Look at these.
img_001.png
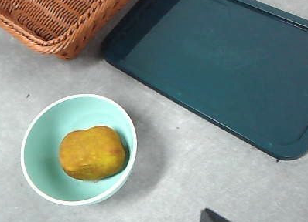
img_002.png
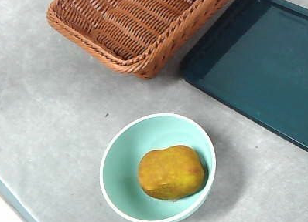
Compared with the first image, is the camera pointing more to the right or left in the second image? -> left
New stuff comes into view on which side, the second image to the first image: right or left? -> right
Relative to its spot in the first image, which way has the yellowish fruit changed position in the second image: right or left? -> right
